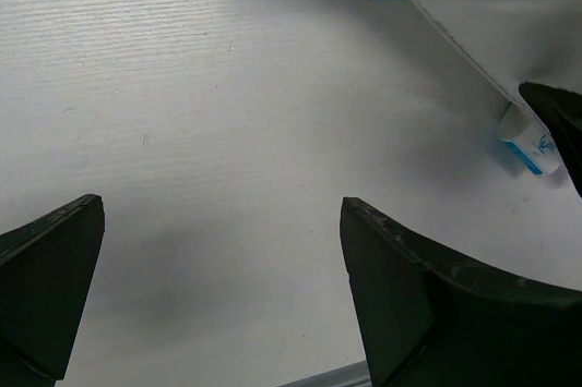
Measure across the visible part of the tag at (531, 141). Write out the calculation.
Physical size ≈ 5.7 cm
Edges: (504, 113), (557, 168)
Size in the image = √((557 − 504)² + (168 − 113)²) = 76 px
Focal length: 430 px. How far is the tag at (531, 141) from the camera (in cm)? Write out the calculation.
Depth = focal length × physical size ÷ size in the image = 430 × 5.7 ÷ 76 = 32.2 cm
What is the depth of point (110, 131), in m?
0.267
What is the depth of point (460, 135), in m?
0.342
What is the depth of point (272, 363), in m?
0.320
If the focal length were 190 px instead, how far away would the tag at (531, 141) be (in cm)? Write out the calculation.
Depth = focal length × physical size ÷ size in the image = 190 × 5.7 ÷ 76 = 14.2 cm
